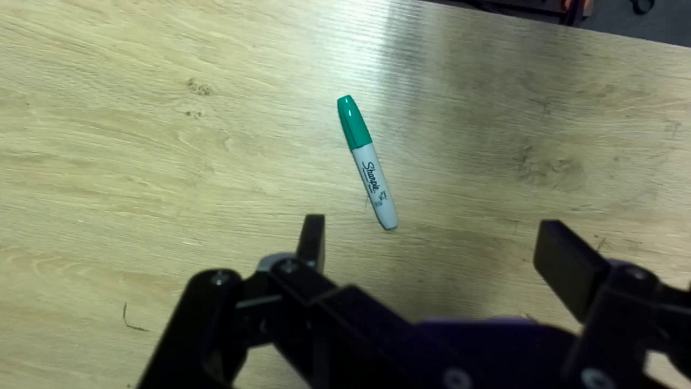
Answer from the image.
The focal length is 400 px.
1. Please determine how far apart point [390, 243] and point [102, 32] are. Give it in centimetres. Just the number.
36.4
2. Depth estimate for point [435, 341], please. Give it in centimetres. Just the number.
8.1
3. Range to point [484, 127], in centimetres? Just the number.
39.3
